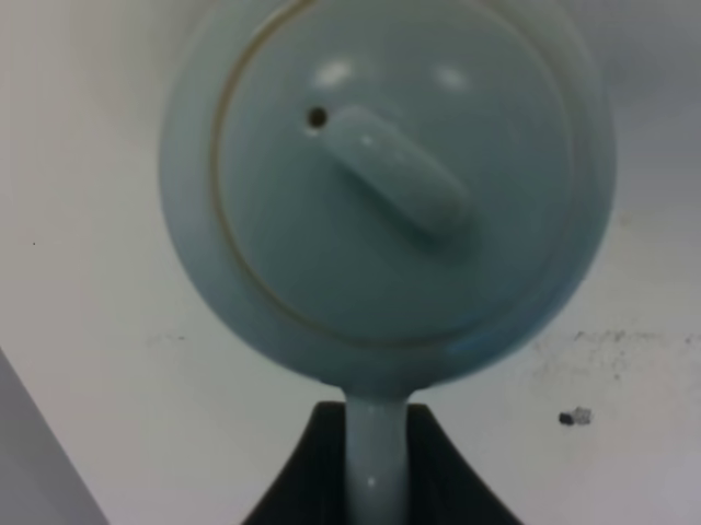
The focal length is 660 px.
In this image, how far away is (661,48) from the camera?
19.3cm

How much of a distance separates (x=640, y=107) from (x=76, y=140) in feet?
0.634

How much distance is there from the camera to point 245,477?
0.320 m

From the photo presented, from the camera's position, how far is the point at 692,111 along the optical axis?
7.81 inches

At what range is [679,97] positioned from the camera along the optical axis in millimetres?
197

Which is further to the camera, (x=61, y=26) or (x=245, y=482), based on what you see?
(x=245, y=482)

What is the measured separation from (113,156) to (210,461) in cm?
15.5

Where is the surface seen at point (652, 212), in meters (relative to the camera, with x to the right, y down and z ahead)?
(0.098, -0.016, 0.216)

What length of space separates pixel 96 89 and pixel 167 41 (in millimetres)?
35

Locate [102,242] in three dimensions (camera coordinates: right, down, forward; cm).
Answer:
(-10.0, -0.8, 27.1)

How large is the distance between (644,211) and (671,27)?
0.057m

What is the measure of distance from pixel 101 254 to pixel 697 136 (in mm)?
221

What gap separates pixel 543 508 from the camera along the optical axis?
29.7 centimetres

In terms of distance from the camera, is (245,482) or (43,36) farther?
(245,482)

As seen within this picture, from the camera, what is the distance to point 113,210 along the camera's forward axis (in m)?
0.260

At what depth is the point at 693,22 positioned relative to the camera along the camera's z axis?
18.6 centimetres

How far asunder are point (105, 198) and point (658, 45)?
0.646 feet

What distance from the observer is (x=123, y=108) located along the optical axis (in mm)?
236

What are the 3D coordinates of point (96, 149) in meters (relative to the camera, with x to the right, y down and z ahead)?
(-0.093, -0.041, 0.247)

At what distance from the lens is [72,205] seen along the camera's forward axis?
0.264m
